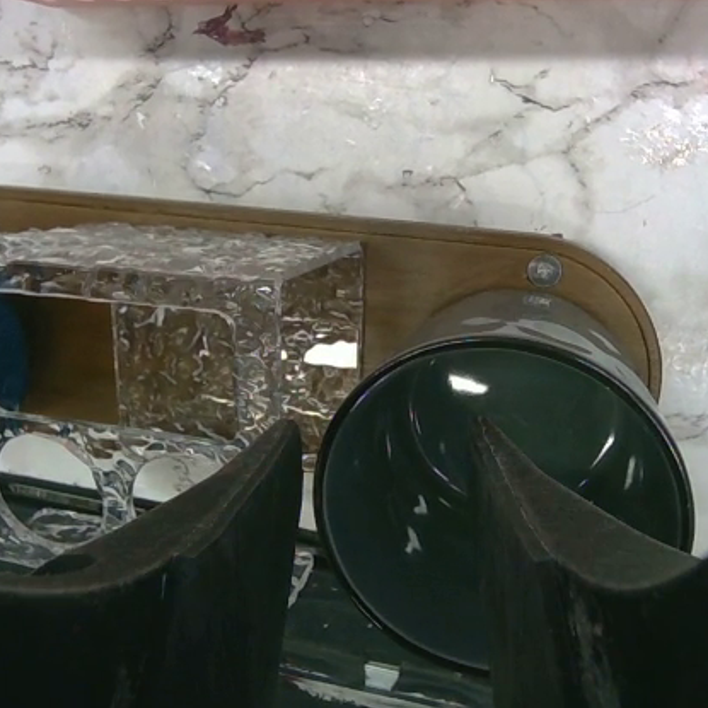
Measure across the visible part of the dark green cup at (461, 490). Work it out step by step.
Real size ≈ 8.8 cm
Endpoints: (337, 565), (642, 384)
Size in the image = √((642 − 337)² + (565 − 384)²) = 355 px
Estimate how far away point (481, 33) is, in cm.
23.7
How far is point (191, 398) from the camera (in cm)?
26.6
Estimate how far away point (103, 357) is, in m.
0.270
